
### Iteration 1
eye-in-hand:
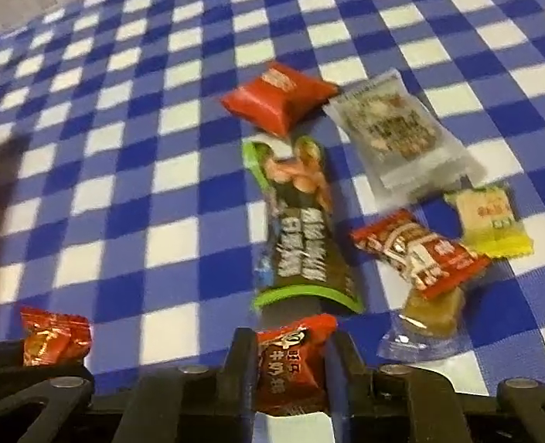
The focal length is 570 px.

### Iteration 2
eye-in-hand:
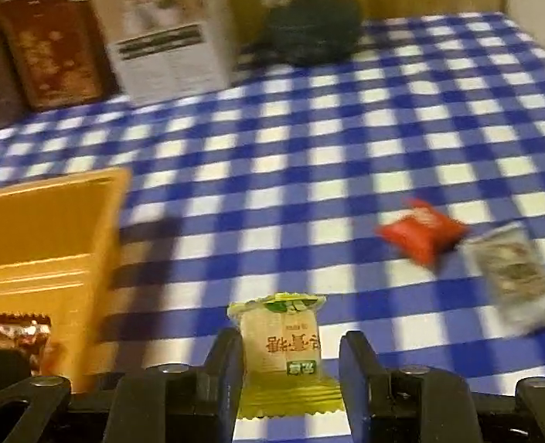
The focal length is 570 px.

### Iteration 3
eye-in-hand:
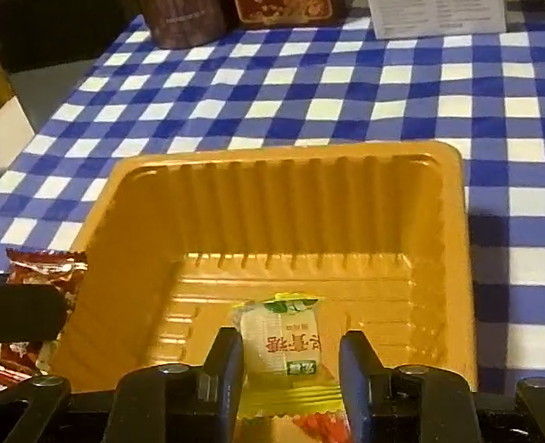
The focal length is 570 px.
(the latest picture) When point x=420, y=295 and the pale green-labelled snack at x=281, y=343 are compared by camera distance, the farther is point x=420, y=295.
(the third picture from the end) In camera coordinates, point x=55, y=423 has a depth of 3.0 inches.
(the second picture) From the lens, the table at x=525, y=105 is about 21.3 inches away.
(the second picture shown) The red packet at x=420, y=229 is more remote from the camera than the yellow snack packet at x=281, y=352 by 9.5 inches.
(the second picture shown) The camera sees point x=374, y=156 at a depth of 20.3 inches.
